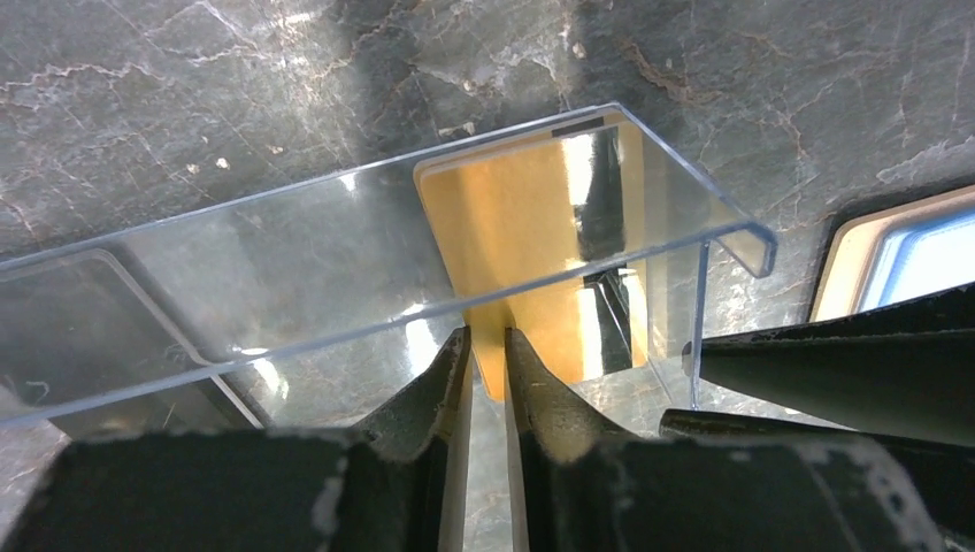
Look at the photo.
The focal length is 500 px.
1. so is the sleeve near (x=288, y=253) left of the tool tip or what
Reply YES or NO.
YES
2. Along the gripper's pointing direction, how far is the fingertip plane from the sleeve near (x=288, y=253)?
1.3 cm
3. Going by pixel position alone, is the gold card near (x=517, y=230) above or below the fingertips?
above
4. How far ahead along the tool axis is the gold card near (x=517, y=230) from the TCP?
1.4 cm
